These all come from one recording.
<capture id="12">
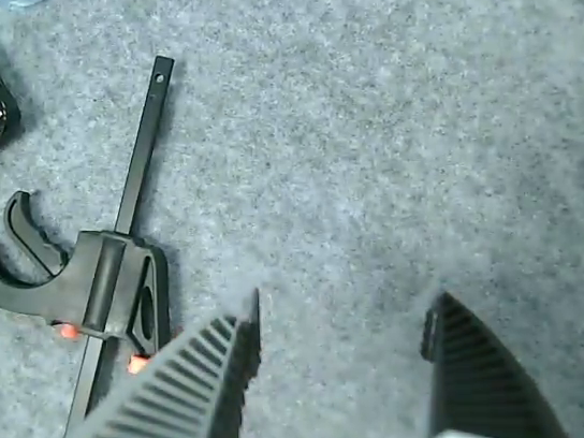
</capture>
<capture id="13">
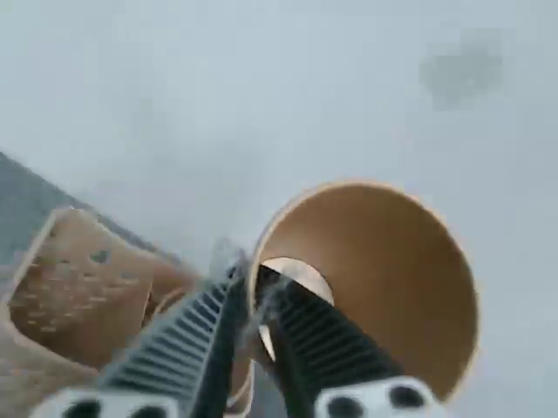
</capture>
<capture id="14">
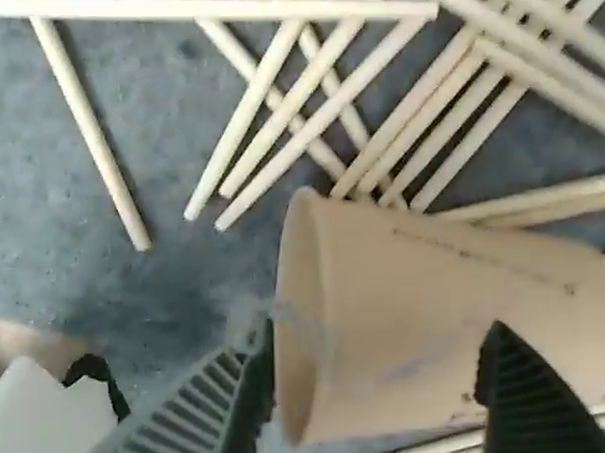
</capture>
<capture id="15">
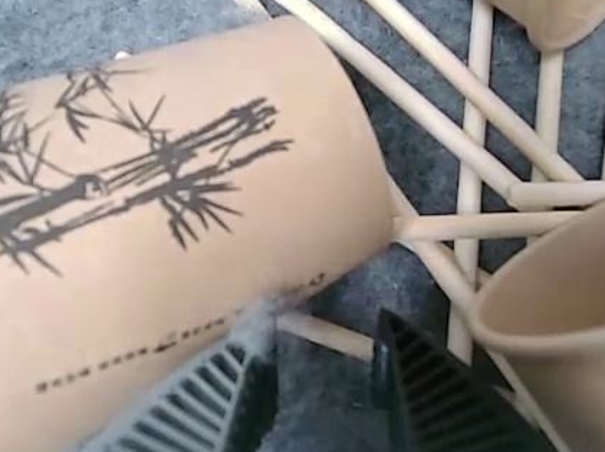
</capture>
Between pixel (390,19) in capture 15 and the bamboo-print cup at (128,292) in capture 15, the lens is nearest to the bamboo-print cup at (128,292) in capture 15.
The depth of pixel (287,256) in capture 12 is 19.3 cm.
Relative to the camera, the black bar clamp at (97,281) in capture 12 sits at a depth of 18.6 cm.
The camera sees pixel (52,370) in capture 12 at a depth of 19.9 cm.
